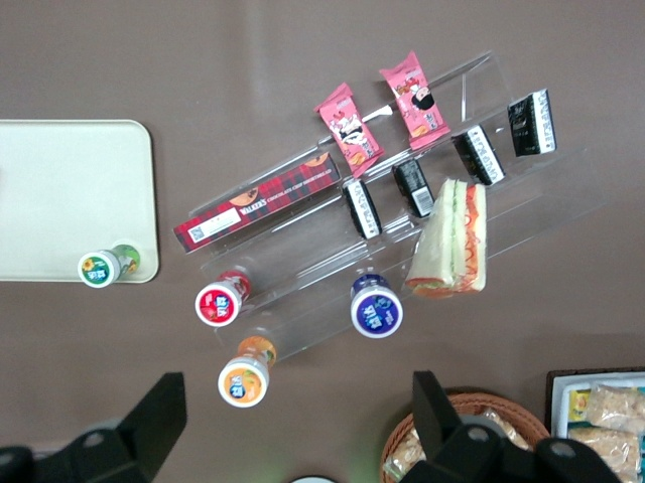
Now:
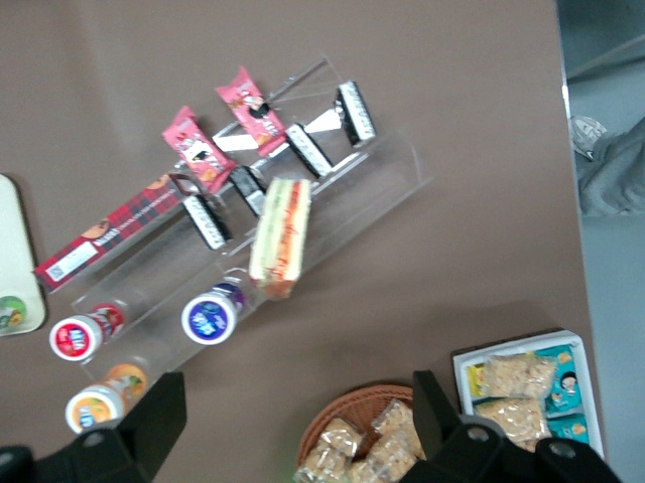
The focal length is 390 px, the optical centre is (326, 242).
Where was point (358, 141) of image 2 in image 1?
[536, 153]
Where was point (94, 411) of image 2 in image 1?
[246, 382]
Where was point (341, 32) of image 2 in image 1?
[510, 30]
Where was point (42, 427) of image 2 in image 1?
[137, 375]
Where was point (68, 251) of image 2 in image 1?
[212, 214]
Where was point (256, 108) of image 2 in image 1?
[420, 98]
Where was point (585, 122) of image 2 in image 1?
out of view
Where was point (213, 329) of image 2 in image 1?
[380, 323]
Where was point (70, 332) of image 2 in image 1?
[215, 298]
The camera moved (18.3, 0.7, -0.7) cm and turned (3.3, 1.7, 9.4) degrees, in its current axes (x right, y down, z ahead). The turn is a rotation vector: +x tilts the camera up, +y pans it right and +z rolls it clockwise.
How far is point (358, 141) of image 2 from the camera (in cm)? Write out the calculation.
Match in image 1: (536, 153)
Lens distortion: small
Corrected for the turn = (536, 153) rotated by (-3.3, -1.7, -9.4) degrees = (504, 146)
Shift in x = 504 - 358 = 146 px
Pixels from centre = 504 - 326 = 178 px
Depth = (focal length * move right - pixels from centre * move ahead) / shift = (390 * 18.3 - 178 * (-0.7)) / 146 = (7137 - (-124.6)) / 146 = 7261.6 / 146 = 49.7 cm
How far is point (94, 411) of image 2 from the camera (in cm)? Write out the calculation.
Match in image 1: (246, 382)
Lens distortion: small
Corrected for the turn = (246, 382) rotated by (-3.3, -1.7, -9.4) degrees = (258, 421)
Shift in x = 258 - 94 = 164 px
Pixels from centre = 258 - 326 = -68 px
Depth = (focal length * move right - pixels from centre * move ahead) / shift = (390 * 18.3 - (-68) * (-0.7)) / 164 = (7137 - 47.6) / 164 = 7089.4 / 164 = 43.2 cm
